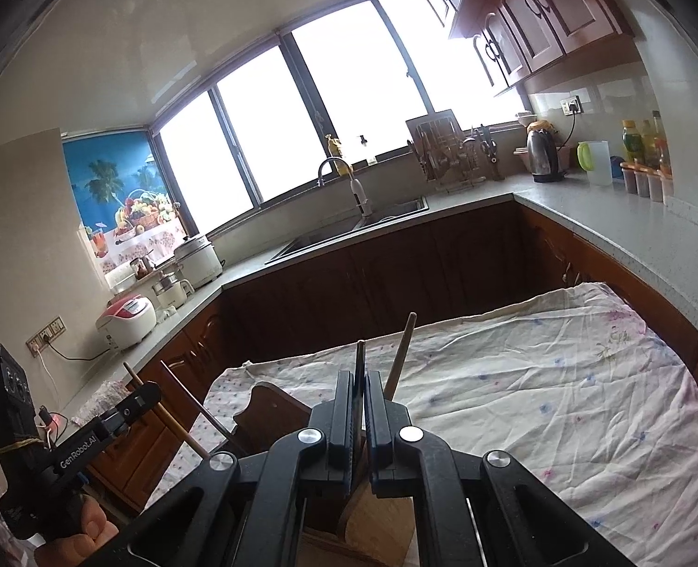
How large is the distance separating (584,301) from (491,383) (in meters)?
0.20

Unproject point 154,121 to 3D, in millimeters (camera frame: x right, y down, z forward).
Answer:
(-1560, -1340, 1630)

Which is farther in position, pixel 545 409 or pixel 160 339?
pixel 160 339

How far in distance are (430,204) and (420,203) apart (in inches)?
4.18

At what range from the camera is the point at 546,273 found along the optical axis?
2.537ft

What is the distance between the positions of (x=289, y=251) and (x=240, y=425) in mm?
1341

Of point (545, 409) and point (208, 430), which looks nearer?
point (545, 409)

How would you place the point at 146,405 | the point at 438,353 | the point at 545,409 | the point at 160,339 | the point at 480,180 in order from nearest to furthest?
the point at 146,405 < the point at 545,409 < the point at 438,353 < the point at 160,339 < the point at 480,180

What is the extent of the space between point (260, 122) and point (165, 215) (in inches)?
37.57

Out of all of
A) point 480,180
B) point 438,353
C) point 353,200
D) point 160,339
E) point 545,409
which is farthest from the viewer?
point 353,200

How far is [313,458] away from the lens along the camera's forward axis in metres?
0.07

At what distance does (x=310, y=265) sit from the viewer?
47.77 inches

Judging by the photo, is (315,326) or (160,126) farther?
(160,126)

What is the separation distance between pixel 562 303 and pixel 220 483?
0.45 metres

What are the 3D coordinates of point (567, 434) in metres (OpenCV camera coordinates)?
(0.210, 0.140, 0.185)

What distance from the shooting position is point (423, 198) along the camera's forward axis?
128.8 centimetres

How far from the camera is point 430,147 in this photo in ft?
3.95

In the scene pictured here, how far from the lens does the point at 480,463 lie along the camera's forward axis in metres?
0.06

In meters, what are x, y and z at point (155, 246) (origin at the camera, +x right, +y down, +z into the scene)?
(-1.323, -0.277, 1.631)

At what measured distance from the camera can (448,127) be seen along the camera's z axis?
1168 mm

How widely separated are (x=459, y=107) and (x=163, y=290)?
189.0 centimetres

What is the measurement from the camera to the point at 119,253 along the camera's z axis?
1341mm

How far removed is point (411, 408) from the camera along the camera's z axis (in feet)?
1.02
